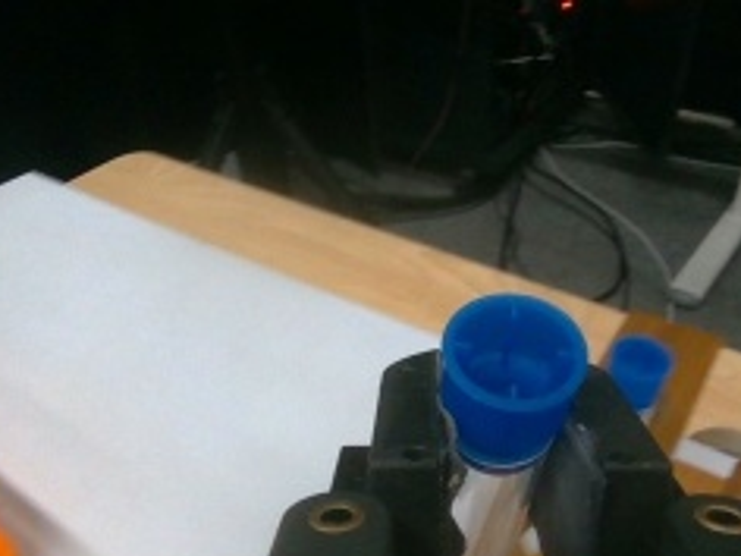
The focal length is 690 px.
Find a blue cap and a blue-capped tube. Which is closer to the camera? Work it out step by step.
Blue cap: at (638, 356), depth ≈ 18.1 cm
Blue-capped tube: at (513, 343), depth ≈ 7.5 cm
Comparison: 7.5 < 18.1
Answer: blue-capped tube
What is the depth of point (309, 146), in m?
1.529
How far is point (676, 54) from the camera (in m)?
1.407
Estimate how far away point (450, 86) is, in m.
1.452
